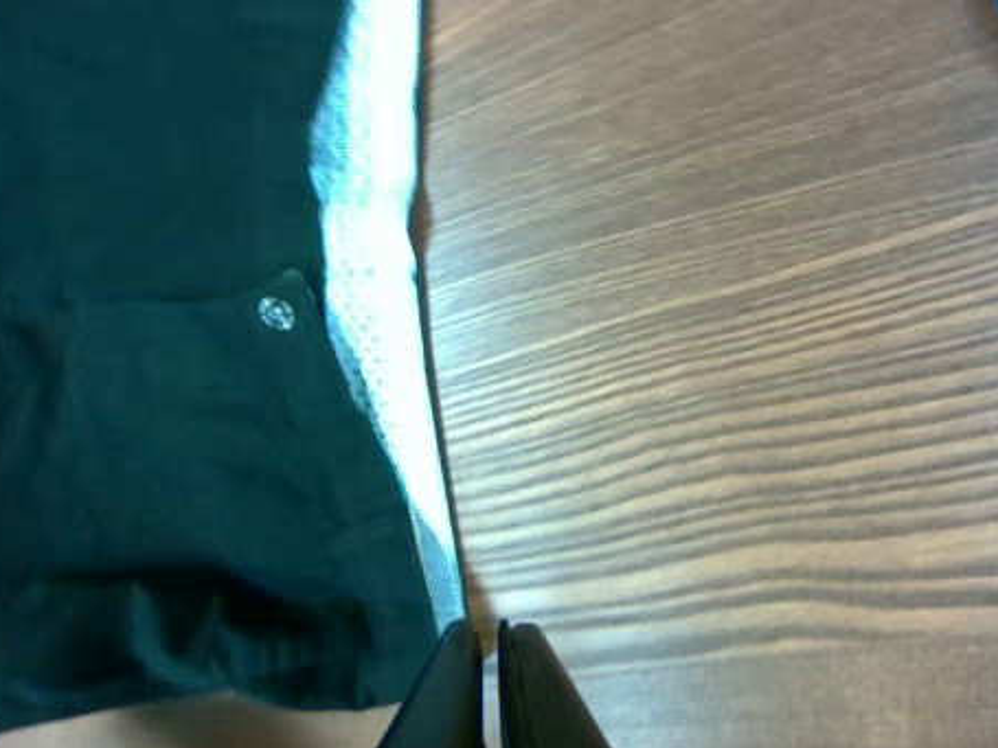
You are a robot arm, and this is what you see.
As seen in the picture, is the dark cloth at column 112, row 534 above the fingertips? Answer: Yes
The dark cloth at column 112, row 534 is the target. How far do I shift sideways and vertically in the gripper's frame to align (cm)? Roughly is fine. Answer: Left 20 centimeters; down 14 centimeters
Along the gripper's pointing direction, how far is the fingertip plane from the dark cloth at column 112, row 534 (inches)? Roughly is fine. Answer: 9 inches
